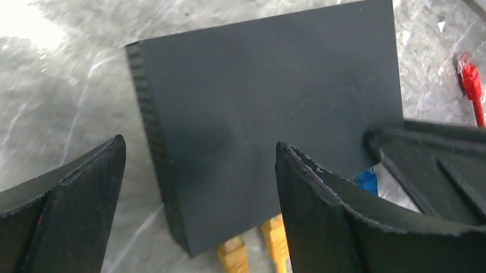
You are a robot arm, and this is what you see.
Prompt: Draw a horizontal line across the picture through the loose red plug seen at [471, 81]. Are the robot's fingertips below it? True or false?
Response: True

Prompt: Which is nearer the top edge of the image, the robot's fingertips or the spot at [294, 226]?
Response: The robot's fingertips

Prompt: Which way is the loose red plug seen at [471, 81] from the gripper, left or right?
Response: Right!

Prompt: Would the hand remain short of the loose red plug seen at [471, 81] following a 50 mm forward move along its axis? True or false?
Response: True

